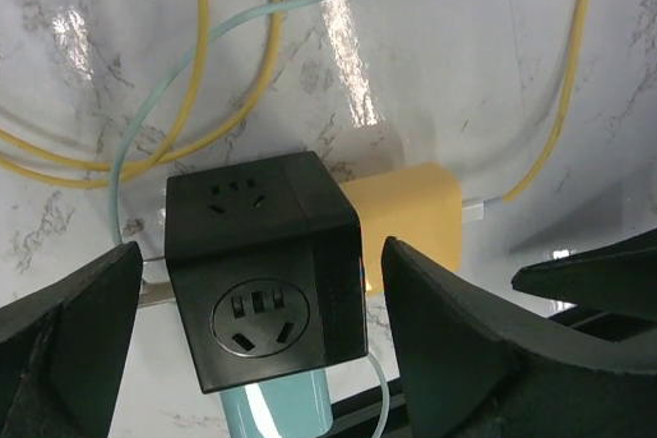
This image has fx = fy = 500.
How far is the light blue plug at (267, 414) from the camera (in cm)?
19.2
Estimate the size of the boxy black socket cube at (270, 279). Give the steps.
True size ≈ 7.6 cm
Endpoints: (245, 163), (292, 374)
Apparent size = √((292 − 245)² + (374 − 163)²) = 216 px
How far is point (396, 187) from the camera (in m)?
0.178
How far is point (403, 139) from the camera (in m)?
0.203
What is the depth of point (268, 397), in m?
0.183
